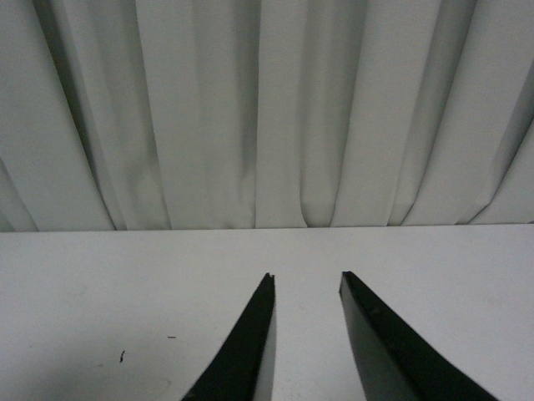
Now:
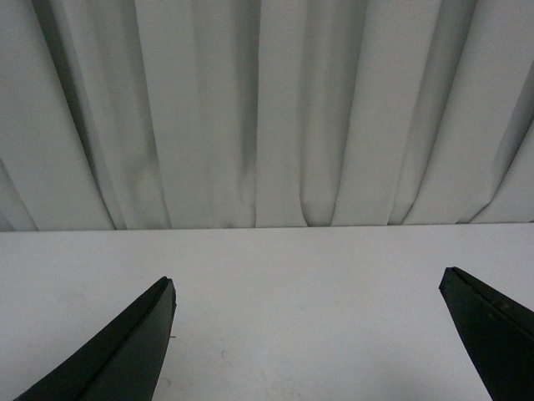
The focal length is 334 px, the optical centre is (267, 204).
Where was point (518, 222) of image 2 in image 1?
[518, 223]
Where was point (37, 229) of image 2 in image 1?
[38, 229]
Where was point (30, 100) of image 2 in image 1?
[31, 101]
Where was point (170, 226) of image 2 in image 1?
[170, 227]
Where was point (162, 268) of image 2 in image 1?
[162, 269]
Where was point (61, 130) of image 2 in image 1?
[61, 131]
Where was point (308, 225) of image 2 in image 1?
[308, 225]
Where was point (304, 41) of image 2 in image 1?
[304, 42]
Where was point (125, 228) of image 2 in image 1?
[125, 229]
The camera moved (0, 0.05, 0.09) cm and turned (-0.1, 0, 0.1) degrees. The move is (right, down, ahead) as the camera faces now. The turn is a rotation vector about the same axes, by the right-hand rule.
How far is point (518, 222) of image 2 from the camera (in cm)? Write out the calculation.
In image 1: (518, 223)
Lens distortion: small
Without the rotation = (518, 223) rotated by (0.1, 0, -0.1) degrees = (518, 222)
Shift in x = 518 - 518 = 0 px, too small to triangulate
Depth by eye ≈ 56.8 cm
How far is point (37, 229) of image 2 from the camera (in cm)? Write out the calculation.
In image 1: (38, 229)
Lens distortion: small
Without the rotation = (38, 229) rotated by (0.1, 0, -0.1) degrees = (38, 229)
Shift in x = 38 - 37 = 1 px, too small to triangulate
Depth by eye ≈ 57.9 cm
